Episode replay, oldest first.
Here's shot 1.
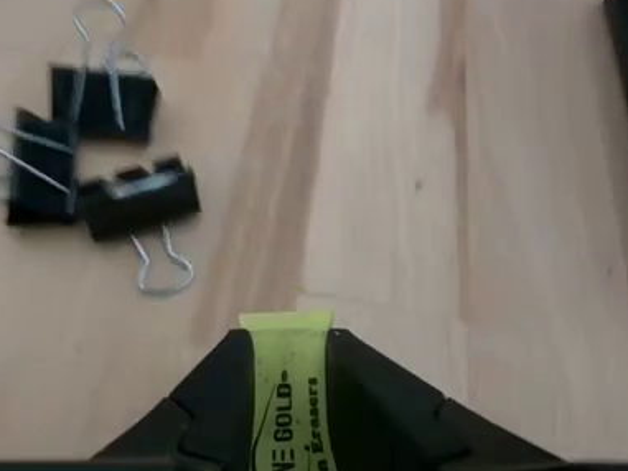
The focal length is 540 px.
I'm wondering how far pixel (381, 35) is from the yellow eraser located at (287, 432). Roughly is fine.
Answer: 16 centimetres
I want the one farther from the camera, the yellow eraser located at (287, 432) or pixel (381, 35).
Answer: pixel (381, 35)
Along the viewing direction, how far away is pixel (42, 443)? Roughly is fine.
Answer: 12 centimetres
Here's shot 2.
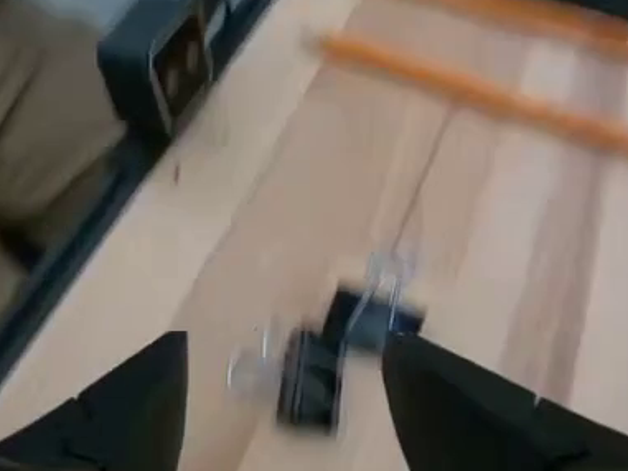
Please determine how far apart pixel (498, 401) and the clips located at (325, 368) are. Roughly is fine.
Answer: 11 centimetres
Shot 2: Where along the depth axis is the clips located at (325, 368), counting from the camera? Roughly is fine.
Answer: 18 centimetres
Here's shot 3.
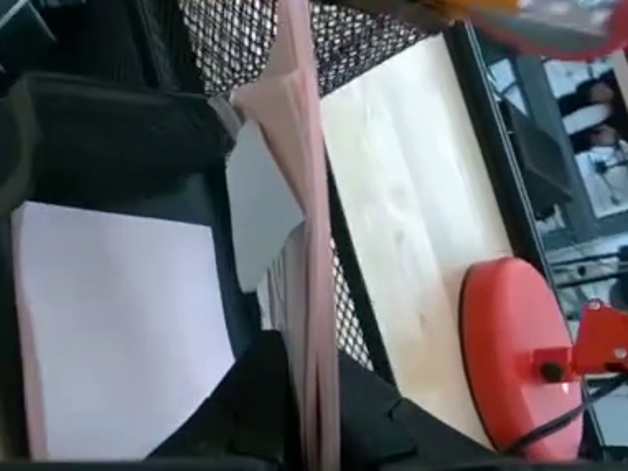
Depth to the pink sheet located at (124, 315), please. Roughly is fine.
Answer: 16 centimetres
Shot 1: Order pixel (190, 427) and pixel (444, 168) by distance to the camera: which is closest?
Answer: pixel (190, 427)
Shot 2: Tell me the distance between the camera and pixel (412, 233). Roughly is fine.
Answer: 22 centimetres
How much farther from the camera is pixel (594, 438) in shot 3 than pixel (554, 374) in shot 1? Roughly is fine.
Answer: 31 centimetres
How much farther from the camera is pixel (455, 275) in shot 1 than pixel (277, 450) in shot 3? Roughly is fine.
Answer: 10 centimetres
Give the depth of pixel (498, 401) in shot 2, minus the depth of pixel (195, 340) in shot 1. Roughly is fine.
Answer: -6 centimetres
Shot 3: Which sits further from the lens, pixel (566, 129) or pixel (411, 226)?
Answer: pixel (566, 129)
